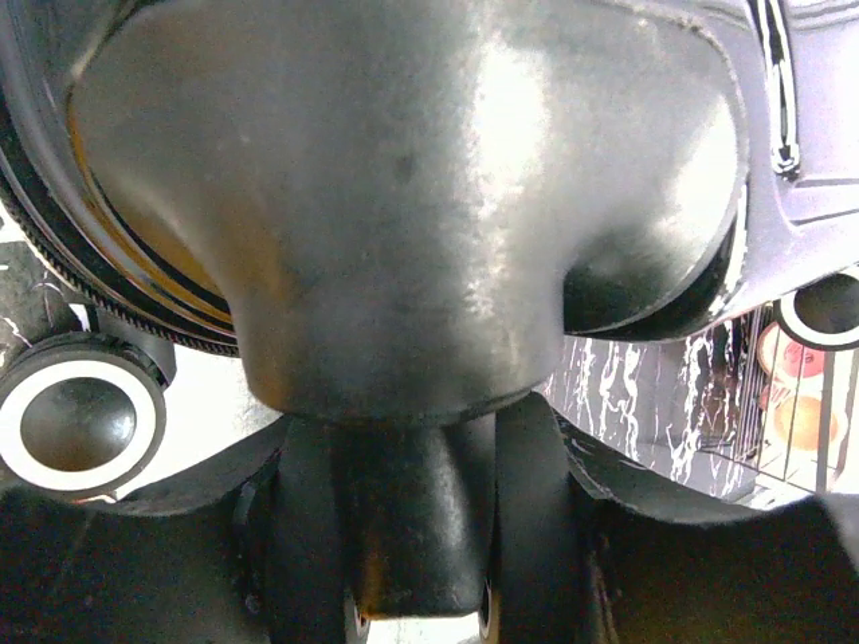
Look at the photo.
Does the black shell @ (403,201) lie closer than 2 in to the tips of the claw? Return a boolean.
false

